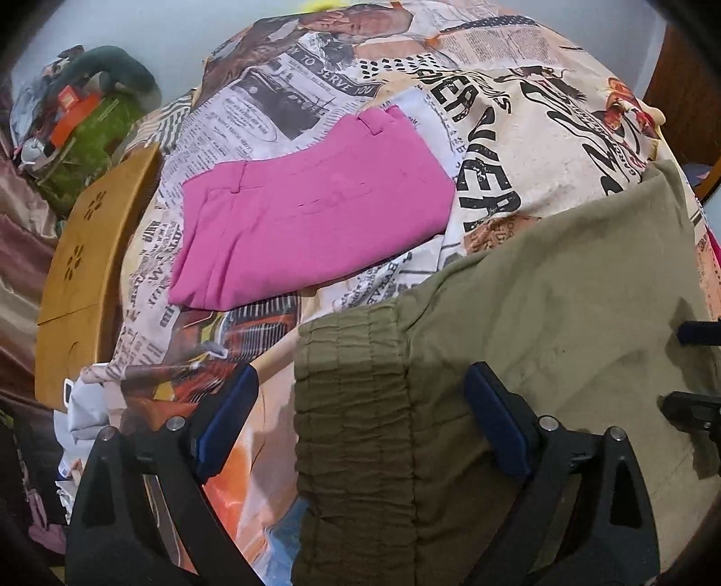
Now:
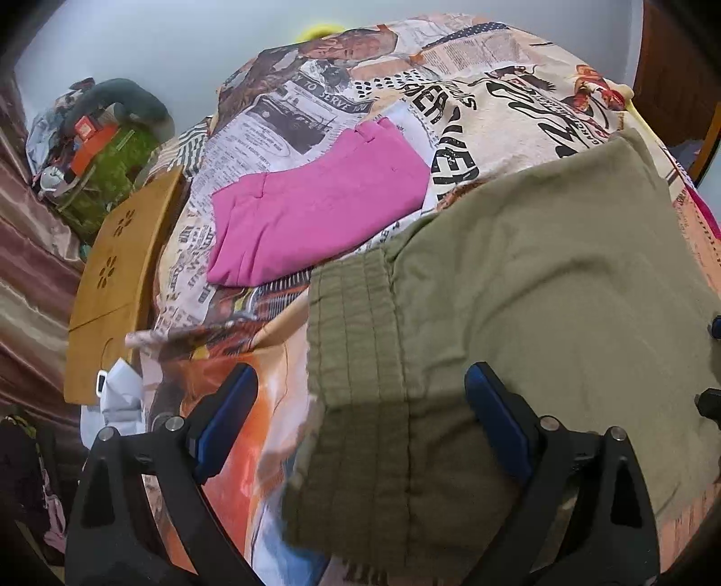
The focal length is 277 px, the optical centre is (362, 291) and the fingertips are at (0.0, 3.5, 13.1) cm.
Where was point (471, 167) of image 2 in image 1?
[506, 189]
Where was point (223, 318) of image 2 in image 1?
[188, 351]
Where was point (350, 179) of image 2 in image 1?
[350, 179]
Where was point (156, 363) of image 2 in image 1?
[118, 390]
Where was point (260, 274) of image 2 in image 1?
[232, 298]
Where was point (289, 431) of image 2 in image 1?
[269, 494]
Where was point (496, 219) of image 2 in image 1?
[540, 270]
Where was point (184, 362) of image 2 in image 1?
[147, 400]
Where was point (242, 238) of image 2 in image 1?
[212, 246]
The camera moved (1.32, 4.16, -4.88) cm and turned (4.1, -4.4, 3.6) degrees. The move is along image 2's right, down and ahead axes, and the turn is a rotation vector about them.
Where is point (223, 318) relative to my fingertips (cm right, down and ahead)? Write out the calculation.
In image 1: (188, 351)
Lens distortion: too large to triangulate
Depth ≈ 23.3 cm
Right of the camera ≈ -12.9 cm
Down from the camera ≈ 2.5 cm
Offset = (right, down, depth) − fingertips = (-12.9, 2.5, 23.3) − (0.0, 3.5, 13.1) = (-12.9, -1.0, 10.2) cm
Would closing now pinch that exact spot? no
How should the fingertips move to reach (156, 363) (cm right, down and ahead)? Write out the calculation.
In image 1: (118, 390)
Lens distortion: too large to triangulate
Depth ≈ 22.9 cm
Right of the camera ≈ -22.2 cm
Down from the camera ≈ 7.7 cm
Offset = (right, down, depth) − fingertips = (-22.2, 7.7, 22.9) − (0.0, 3.5, 13.1) = (-22.2, 4.2, 9.8) cm
Would closing now pinch that exact spot? no
